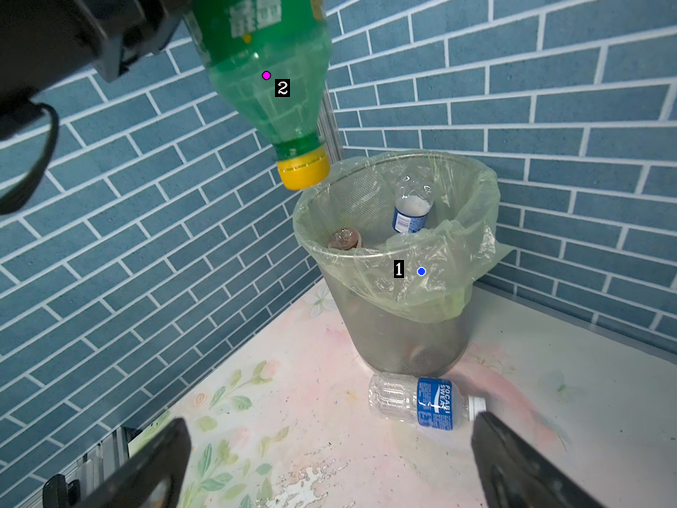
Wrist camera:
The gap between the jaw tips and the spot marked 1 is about 23.0 cm.
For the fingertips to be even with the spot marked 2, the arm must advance 8.7 cm.
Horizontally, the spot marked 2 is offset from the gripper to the left.
